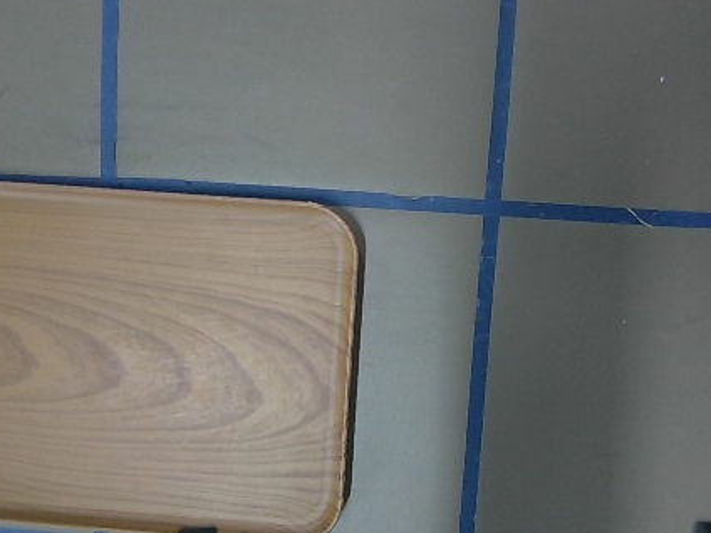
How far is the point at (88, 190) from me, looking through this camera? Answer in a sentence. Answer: In this image, the depth of the point at (88, 190) is roughly 501 mm.
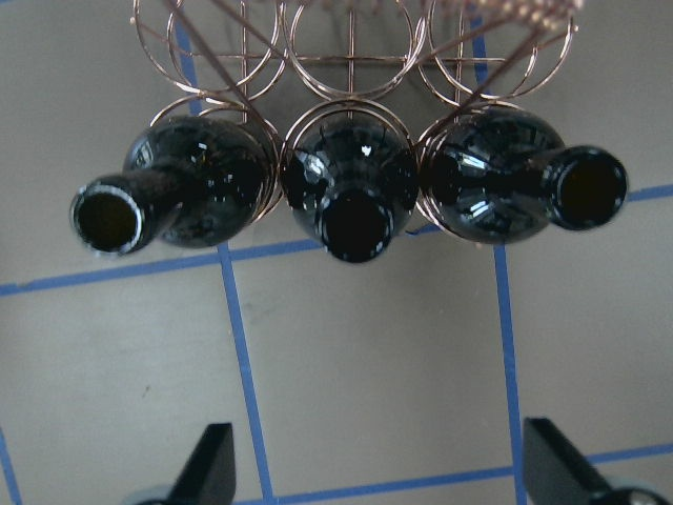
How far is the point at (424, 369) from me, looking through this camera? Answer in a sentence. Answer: In this image, the depth of the point at (424, 369) is roughly 441 mm.
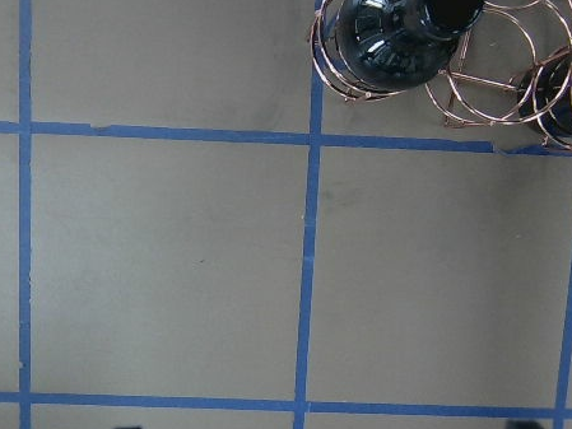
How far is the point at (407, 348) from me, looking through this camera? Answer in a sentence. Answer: In this image, the depth of the point at (407, 348) is roughly 527 mm.
